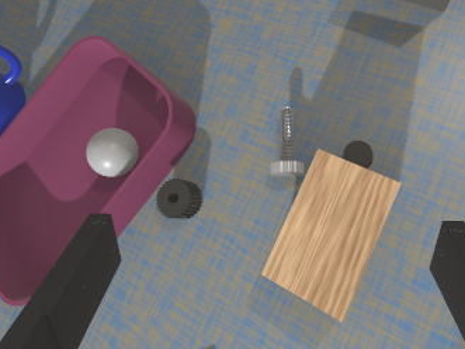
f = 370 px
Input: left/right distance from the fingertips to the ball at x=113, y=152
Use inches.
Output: left by 4.8 in
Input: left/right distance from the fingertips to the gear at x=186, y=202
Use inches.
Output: left by 2.5 in
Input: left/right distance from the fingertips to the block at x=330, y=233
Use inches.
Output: right by 1.3 in
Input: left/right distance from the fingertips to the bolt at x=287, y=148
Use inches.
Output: right by 0.4 in
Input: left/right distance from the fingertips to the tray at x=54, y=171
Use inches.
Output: left by 8.0 in
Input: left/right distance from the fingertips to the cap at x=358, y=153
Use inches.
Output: right by 2.3 in
